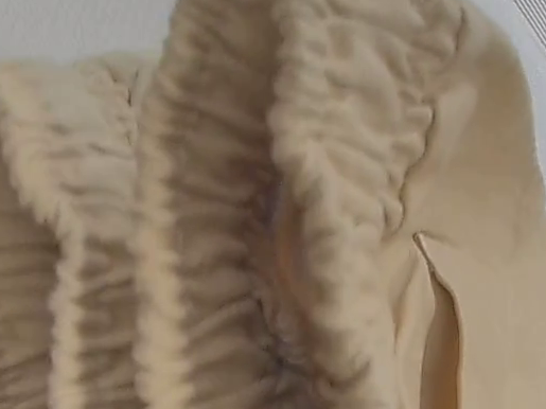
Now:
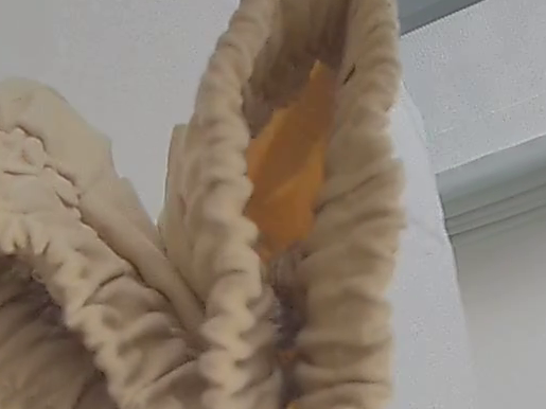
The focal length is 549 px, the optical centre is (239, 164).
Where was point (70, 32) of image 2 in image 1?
out of view
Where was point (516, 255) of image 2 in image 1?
out of view
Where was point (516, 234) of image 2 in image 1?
out of view
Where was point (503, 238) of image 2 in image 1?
out of view
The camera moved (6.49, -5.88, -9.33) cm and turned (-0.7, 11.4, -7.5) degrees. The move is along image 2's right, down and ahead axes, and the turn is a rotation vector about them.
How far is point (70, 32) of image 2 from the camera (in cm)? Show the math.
Match in image 1: out of view, so can't triangulate
Depth by eye ≈ 31.8 cm
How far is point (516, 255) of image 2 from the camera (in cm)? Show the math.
Match in image 1: out of view, so can't triangulate
Depth by eye ≈ 195.5 cm
